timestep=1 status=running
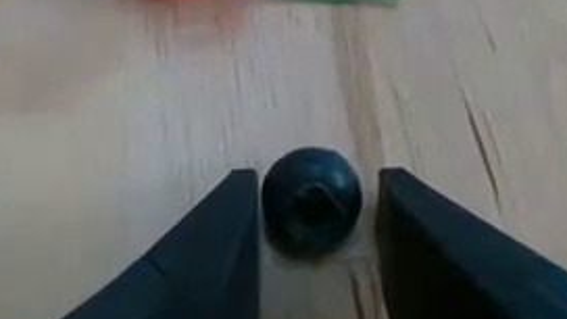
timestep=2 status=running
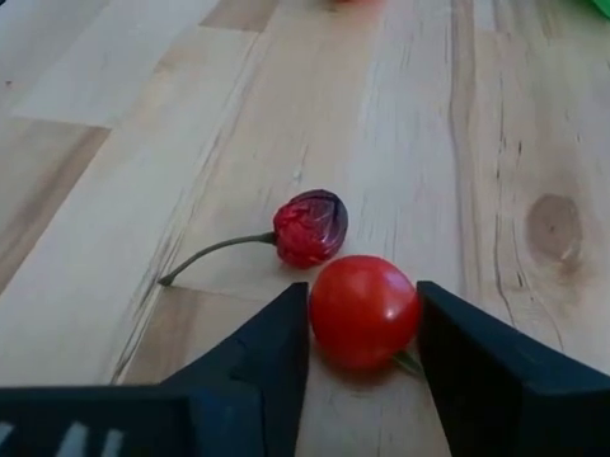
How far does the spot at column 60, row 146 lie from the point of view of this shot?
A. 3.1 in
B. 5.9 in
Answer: B. 5.9 in
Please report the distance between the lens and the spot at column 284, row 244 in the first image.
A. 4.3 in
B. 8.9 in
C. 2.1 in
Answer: A. 4.3 in
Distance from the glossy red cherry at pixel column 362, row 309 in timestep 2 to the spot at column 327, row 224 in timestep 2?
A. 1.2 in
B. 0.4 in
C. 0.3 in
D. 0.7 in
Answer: A. 1.2 in
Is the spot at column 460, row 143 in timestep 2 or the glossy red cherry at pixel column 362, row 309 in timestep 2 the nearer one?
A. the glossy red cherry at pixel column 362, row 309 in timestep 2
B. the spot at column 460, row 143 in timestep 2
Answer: A. the glossy red cherry at pixel column 362, row 309 in timestep 2
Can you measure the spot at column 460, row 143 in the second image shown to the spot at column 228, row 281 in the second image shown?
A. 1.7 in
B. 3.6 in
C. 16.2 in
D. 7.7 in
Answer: B. 3.6 in
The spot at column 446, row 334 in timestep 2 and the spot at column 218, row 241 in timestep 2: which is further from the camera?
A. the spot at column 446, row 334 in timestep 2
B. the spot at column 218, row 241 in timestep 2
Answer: B. the spot at column 218, row 241 in timestep 2
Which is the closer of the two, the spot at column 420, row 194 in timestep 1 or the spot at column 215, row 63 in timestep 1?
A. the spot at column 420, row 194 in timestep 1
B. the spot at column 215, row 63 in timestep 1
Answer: A. the spot at column 420, row 194 in timestep 1
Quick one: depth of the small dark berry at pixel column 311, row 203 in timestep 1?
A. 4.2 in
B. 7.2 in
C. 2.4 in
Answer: A. 4.2 in
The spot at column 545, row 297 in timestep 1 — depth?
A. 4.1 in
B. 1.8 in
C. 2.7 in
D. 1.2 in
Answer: C. 2.7 in
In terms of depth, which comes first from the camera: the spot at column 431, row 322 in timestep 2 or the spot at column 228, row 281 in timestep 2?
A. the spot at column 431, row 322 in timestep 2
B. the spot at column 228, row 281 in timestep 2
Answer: A. the spot at column 431, row 322 in timestep 2
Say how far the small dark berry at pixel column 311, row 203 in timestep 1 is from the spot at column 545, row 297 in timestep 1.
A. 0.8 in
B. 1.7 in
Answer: B. 1.7 in
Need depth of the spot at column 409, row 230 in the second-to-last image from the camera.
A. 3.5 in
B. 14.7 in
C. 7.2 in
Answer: A. 3.5 in
